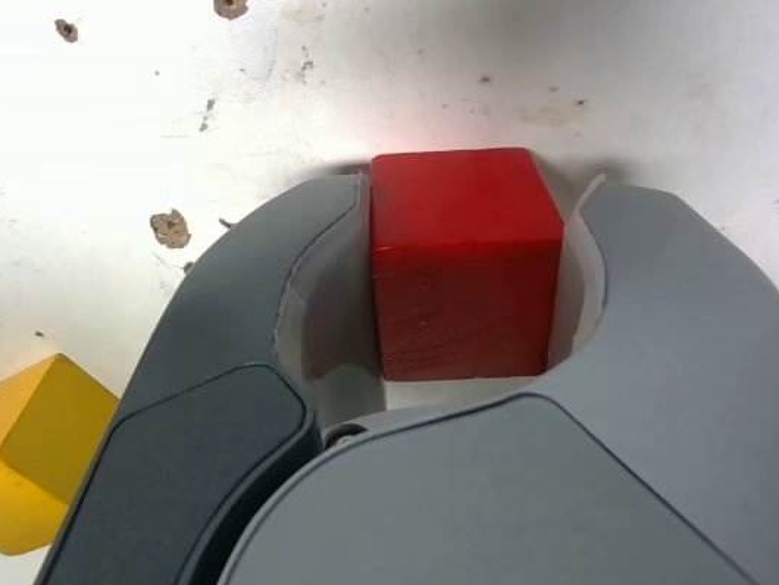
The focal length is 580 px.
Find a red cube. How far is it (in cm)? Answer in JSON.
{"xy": [468, 225], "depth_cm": 11.4}
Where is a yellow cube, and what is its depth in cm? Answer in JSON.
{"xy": [8, 469], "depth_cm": 15.8}
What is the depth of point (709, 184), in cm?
14.8
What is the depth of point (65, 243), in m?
0.161
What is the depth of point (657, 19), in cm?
12.6
